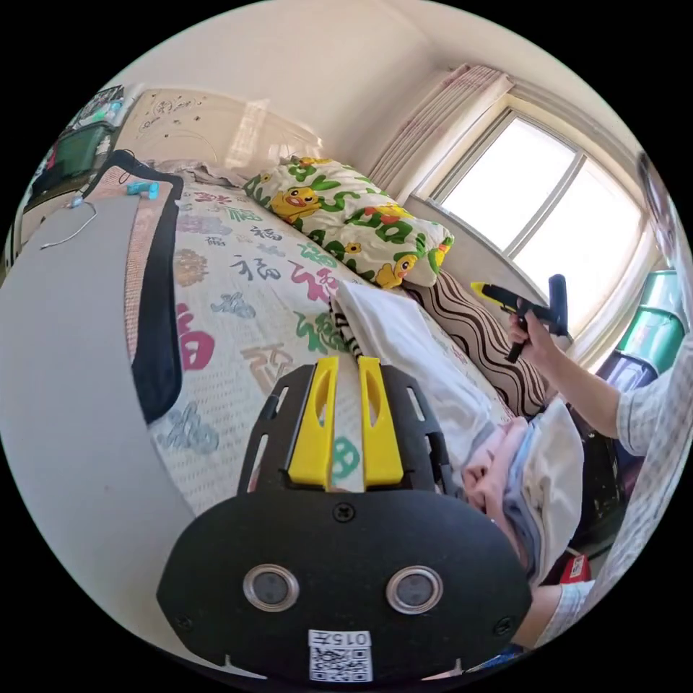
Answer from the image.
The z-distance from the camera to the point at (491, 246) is 116.2 cm.
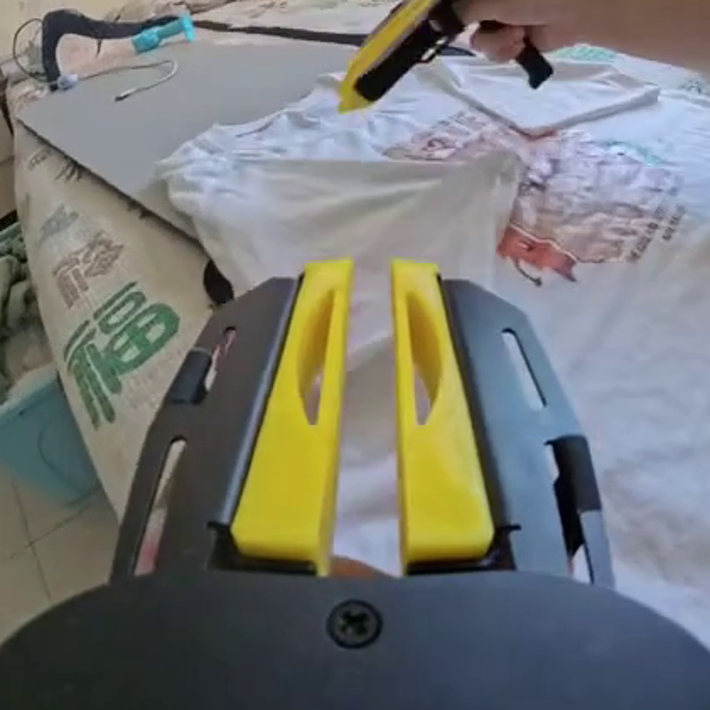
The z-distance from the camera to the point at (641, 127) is 40.8 cm.
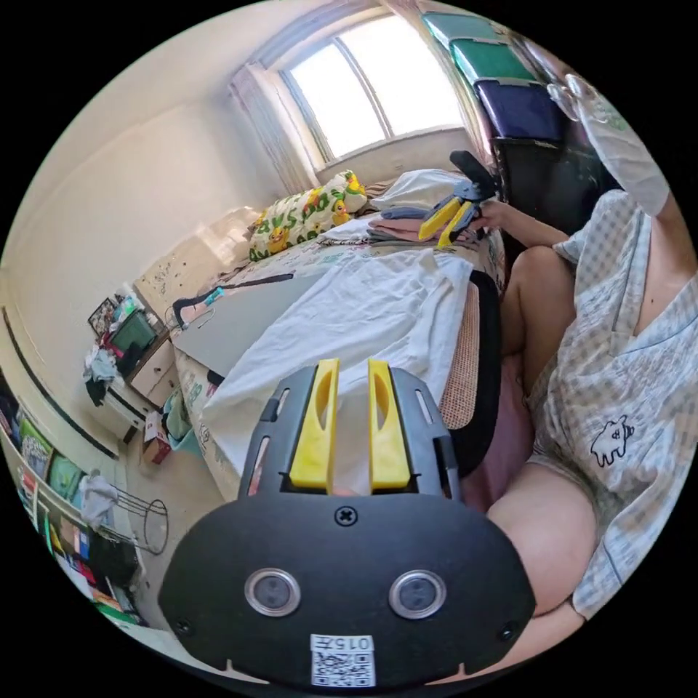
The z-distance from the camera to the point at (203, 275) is 185.4 cm.
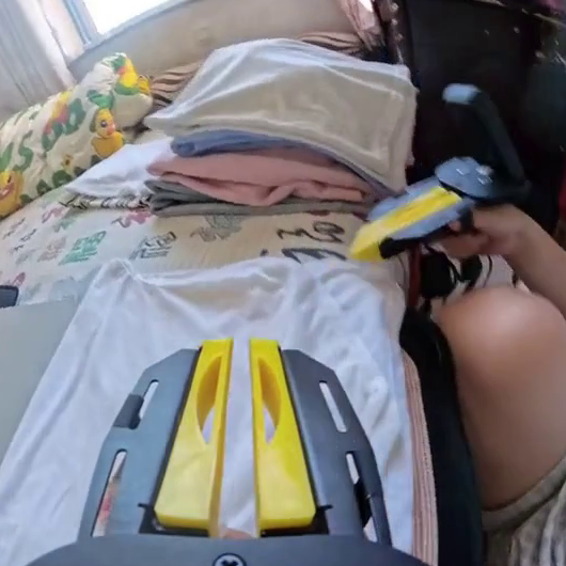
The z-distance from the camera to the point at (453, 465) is 21.8 cm.
